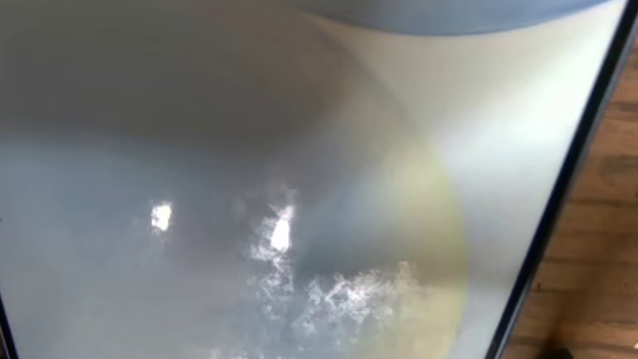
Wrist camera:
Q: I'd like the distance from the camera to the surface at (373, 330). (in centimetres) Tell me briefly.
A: In this image, the depth of the surface at (373, 330) is roughly 8.5 centimetres.
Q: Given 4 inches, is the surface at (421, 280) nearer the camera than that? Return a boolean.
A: True
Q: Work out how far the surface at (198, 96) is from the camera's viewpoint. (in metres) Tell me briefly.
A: The z-distance from the camera to the surface at (198, 96) is 0.065 metres.
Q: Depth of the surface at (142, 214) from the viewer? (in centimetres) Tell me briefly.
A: The range from the camera to the surface at (142, 214) is 7.2 centimetres.
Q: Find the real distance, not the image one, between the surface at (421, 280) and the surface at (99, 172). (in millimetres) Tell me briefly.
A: Going straight from the surface at (421, 280) to the surface at (99, 172) covers 48 millimetres.
